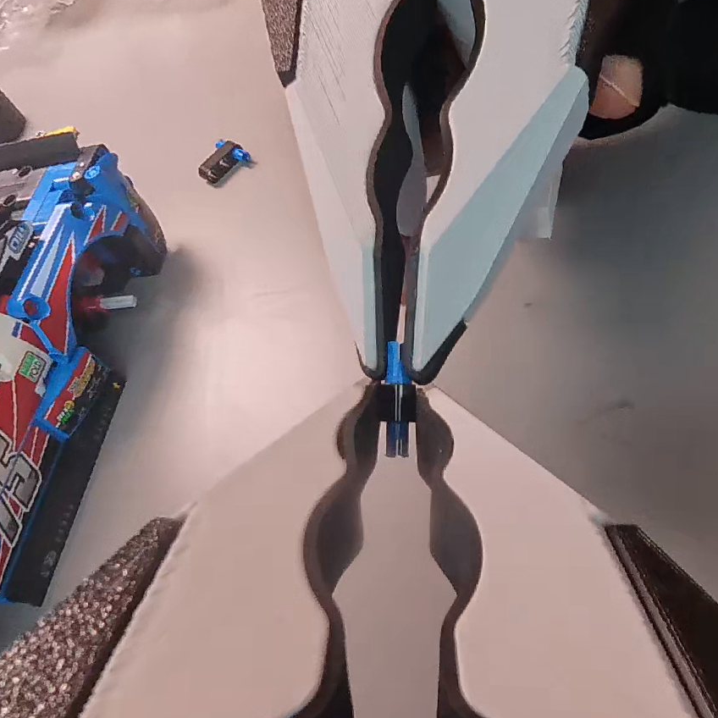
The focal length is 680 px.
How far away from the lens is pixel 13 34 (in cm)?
50.6

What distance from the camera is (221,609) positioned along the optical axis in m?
0.080

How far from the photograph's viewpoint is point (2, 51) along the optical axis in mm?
532

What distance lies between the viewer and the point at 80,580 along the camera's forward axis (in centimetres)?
24.1

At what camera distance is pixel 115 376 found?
28.7cm

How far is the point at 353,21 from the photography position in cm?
15.5

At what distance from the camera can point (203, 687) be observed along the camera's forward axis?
0.069 m

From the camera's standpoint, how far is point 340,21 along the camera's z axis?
0.156 m

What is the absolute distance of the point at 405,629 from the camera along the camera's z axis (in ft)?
0.612
